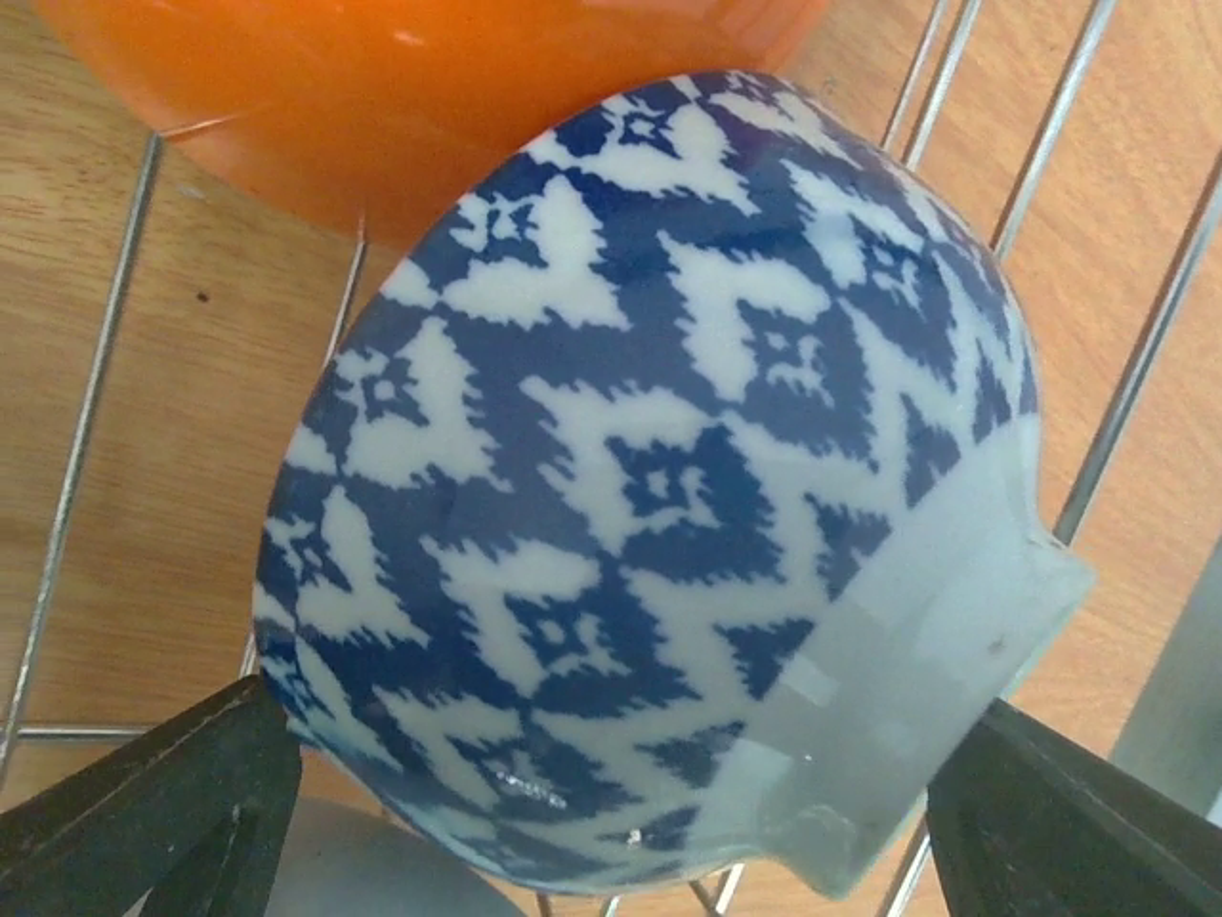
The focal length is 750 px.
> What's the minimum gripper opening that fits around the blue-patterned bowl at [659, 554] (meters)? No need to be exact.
Around 0.07 meters across.
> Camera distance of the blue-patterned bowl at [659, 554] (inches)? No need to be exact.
The depth is 2 inches.
